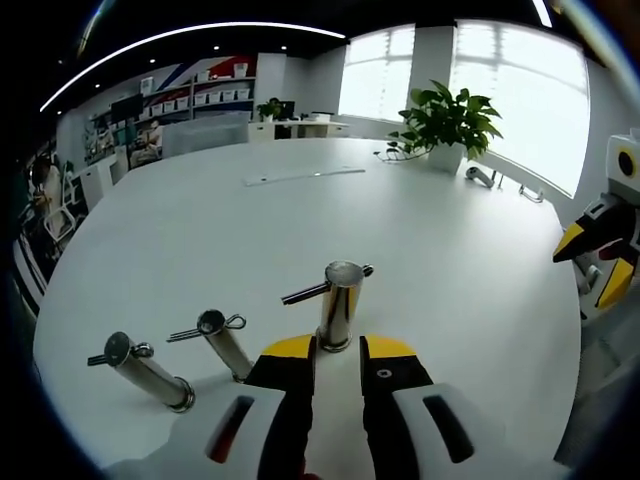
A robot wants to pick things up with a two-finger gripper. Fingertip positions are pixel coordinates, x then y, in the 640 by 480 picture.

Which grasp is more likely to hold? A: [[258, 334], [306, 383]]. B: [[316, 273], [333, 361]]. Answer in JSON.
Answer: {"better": "B", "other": "misses"}

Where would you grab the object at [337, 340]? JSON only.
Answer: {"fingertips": [[314, 294], [362, 328]]}

